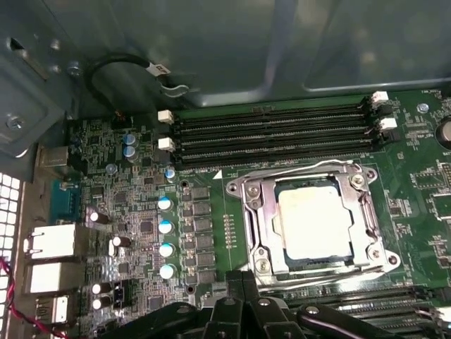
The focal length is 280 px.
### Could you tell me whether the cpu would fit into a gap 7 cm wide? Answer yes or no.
yes

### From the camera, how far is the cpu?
approx. 17.2 cm

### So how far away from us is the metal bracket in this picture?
approx. 17.4 cm

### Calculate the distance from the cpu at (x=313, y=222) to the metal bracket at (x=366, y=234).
approx. 3.5 cm

